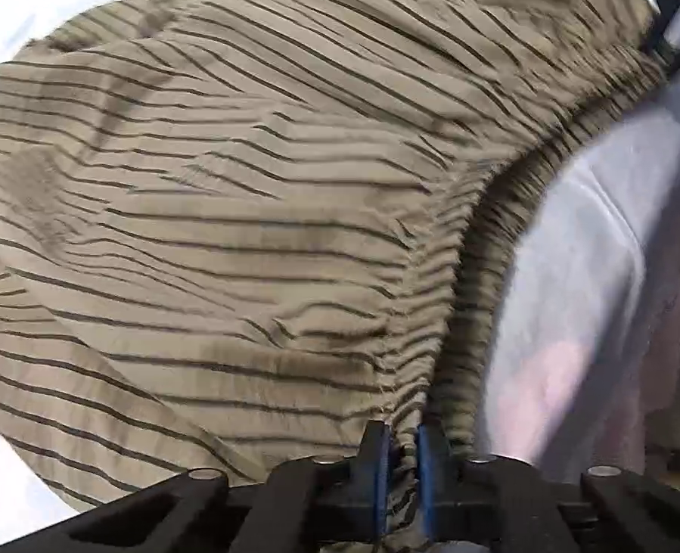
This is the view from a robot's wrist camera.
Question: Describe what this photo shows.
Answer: A tan cloth item with dark stripes and a gathered edge is spread across most of the view. Black gripper fingers with blue inner edges reach in from the bottom, around the gathered edge. Pale material with some pinkish areas shows on the right, and a white surface is visible at the left.

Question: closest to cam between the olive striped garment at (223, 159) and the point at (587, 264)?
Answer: Closer: the point at (587, 264)

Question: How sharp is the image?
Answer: Somewhat soft and smeared

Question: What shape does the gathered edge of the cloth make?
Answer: It makes a long curve that bends as it runs from the gripper toward the upper right.

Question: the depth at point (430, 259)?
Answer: It's 0.188 metres away.

